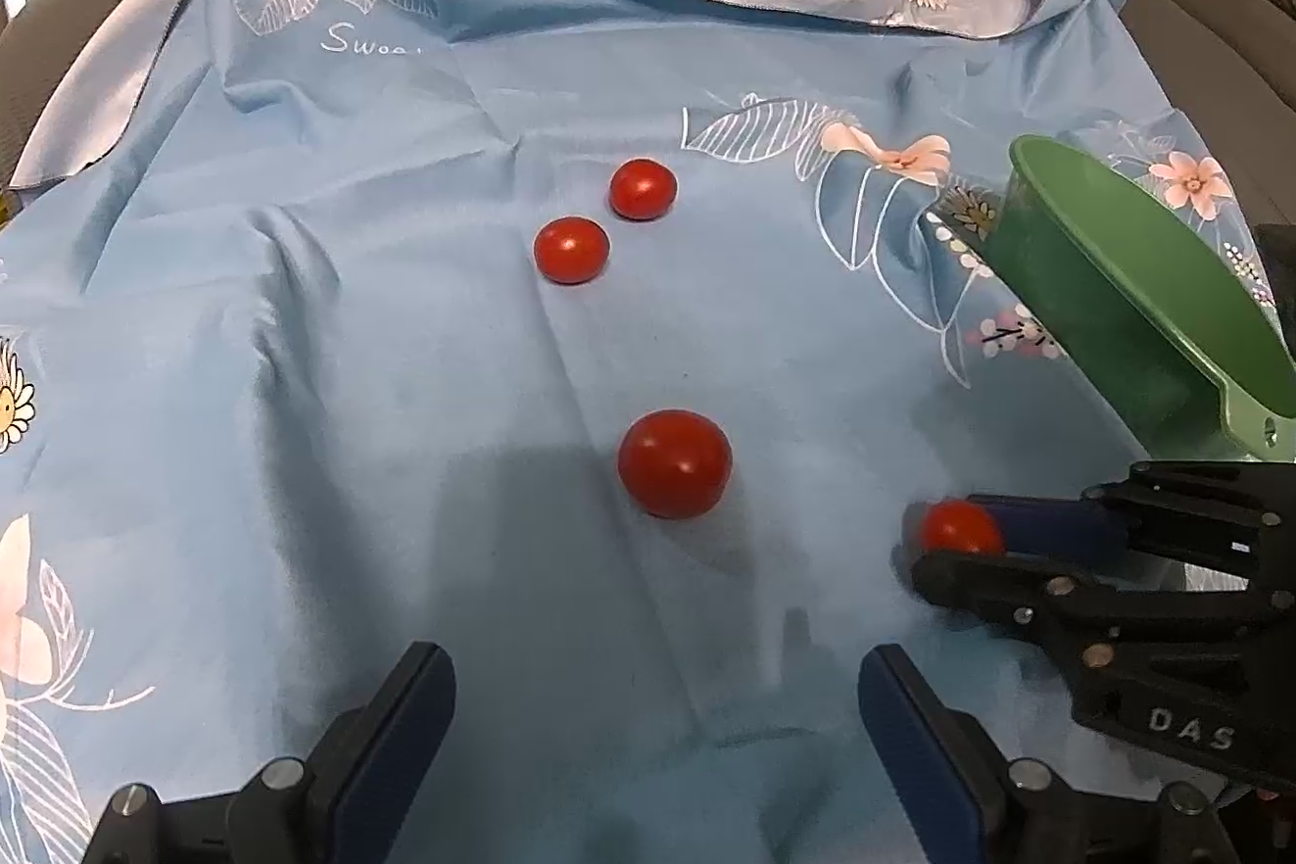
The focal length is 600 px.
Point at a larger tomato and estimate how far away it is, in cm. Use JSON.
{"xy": [675, 463], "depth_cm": 16.1}
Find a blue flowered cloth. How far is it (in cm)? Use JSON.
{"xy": [269, 460], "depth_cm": 13.6}
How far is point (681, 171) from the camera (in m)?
0.260
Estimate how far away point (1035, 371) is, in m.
0.201
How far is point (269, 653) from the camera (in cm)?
11.3
